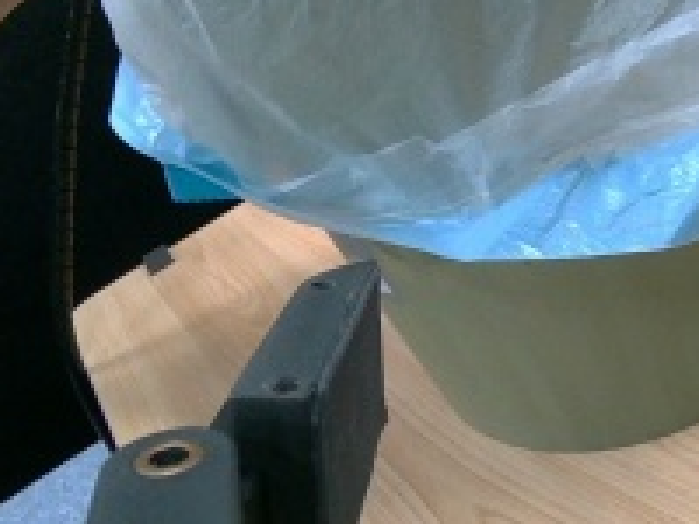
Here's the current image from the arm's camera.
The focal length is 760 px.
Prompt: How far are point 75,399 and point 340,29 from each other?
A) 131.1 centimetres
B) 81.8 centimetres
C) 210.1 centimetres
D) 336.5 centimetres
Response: A)

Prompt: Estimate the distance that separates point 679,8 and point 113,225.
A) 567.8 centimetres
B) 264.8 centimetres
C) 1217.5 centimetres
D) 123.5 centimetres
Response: D)

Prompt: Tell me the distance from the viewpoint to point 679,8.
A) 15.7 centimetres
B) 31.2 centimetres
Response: A)

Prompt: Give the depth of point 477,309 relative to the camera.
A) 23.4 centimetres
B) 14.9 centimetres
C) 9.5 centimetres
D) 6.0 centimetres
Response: A)

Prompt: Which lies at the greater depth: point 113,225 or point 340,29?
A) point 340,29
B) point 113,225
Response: B)

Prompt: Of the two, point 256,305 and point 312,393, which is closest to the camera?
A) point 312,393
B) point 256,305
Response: A)

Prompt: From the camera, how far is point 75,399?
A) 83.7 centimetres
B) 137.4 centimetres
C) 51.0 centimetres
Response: B)

